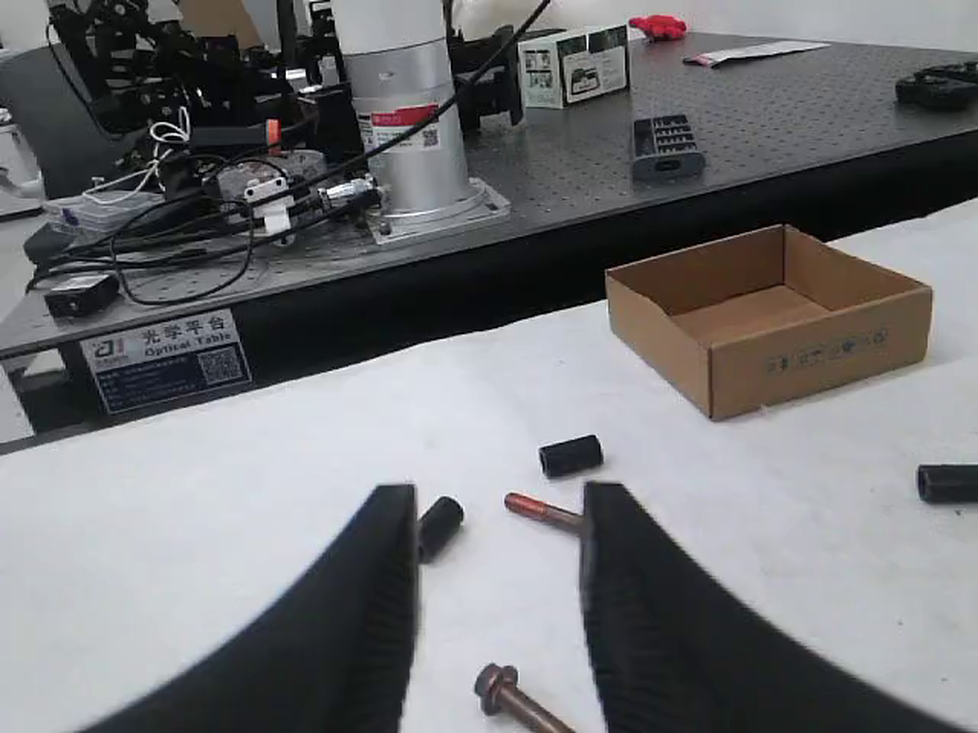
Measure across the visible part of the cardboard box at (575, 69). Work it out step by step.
Real size ≈ 9.7 cm
Edges: (569, 33), (581, 100)
Size in pixels = sqrt((581 - 569)^2 + (100 - 33)^2) = 68 px
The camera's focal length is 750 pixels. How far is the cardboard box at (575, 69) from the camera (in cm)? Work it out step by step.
Distance from the camera = focal length * real size / size in pixels = 750 * 9.7 / 68 = 107.0 cm
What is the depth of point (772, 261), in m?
0.56
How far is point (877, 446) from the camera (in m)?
0.39
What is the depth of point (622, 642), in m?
0.09
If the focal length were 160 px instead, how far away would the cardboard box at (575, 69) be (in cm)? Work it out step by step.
Distance from the camera = focal length * real size / size in pixels = 160 * 9.7 / 68 = 22.8 cm
